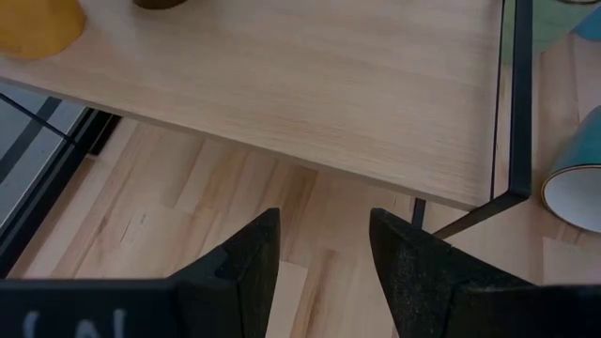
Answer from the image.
When the orange mug @ 42,23 and the ribbed teal ceramic mug @ 573,183 are slid together sideways, which edge of the orange mug @ 42,23 makes contact, left or right?
right
If only the ribbed teal ceramic mug @ 573,183 can be moved, which way, right or left, should it go in the camera image to line up with the gripper?
left
Scanning this photo from top to bottom, which of the ribbed teal ceramic mug @ 573,183 or the orange mug @ 42,23 do you reach last?
the ribbed teal ceramic mug
